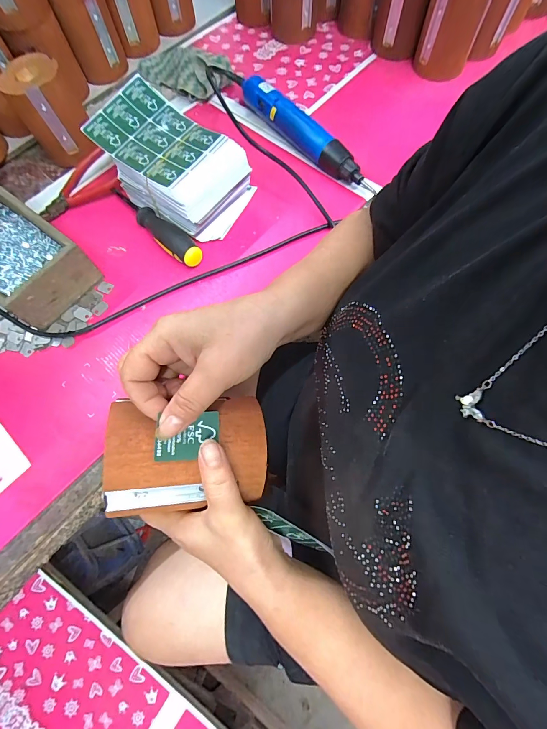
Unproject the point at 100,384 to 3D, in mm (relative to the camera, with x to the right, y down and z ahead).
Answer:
(-198, 23, 379)

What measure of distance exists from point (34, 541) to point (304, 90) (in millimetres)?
707

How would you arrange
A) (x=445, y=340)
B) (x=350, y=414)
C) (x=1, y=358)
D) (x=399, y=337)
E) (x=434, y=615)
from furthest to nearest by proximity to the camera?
(x=1, y=358)
(x=350, y=414)
(x=399, y=337)
(x=445, y=340)
(x=434, y=615)

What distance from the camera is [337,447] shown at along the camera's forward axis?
214 millimetres

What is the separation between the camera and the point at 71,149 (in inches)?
18.68

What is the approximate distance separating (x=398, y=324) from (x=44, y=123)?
542 mm

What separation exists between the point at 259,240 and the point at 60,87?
31.6 cm

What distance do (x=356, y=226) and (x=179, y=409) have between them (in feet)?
0.700

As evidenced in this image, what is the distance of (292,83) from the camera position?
0.535 metres

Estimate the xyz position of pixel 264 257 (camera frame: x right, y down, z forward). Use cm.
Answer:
(-1.1, -13.7, 42.2)

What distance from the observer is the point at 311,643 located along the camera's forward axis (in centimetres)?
20.5

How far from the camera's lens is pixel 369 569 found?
17.5 centimetres

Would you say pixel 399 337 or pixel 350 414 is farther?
pixel 350 414

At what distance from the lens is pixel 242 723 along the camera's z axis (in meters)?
0.758

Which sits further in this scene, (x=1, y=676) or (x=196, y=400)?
(x=1, y=676)

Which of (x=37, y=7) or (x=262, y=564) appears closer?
(x=262, y=564)

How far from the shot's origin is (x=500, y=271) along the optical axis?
0.140 metres

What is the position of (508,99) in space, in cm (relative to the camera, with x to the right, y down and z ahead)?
(11.8, -13.3, 16.6)

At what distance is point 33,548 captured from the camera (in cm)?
32.6

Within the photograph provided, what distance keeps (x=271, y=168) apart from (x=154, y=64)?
1.005ft

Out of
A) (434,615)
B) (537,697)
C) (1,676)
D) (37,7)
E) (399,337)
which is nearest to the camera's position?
(537,697)

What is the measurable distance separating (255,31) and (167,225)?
449 millimetres

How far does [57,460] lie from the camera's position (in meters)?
0.349
